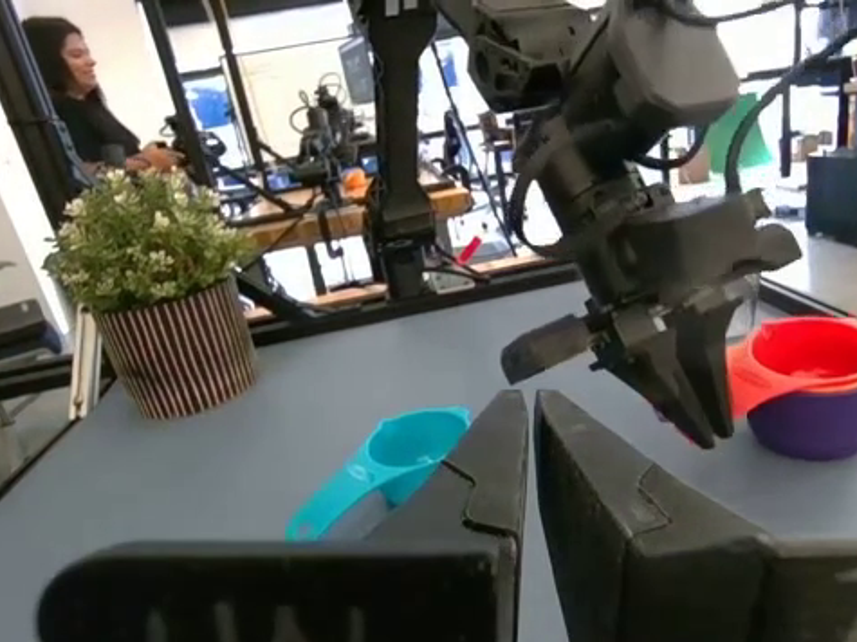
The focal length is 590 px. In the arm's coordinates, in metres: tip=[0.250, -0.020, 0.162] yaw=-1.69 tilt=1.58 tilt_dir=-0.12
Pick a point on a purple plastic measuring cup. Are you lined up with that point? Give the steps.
Purple plastic measuring cup: at (812, 419)
Where the gripper would land if it went straight down: below the image
Offset right in the image ~ 0.167 m
Offset up in the image ~ 0.220 m
Image right, in the arm's axes = (cos(yaw), sin(yaw)) = (cos(-1.69), sin(-1.69)) = (-0.119, -0.993)
Image up, in the arm's axes = (-sin(yaw), cos(yaw)) = (0.993, -0.119)
Move = offset right * image right + offset up * image up = 0.167 * (-0.119, -0.993) + 0.220 * (0.993, -0.119) = (0.199, -0.192) m
New position = tip + move = (0.250, -0.020) + (0.199, -0.192) = (0.449, -0.212) m
Distance to move = sqrt(0.199**2 + (-0.192)**2) = 0.277 m
Lined up (within 0.02 m)? 0.277 >= 0.02, so no
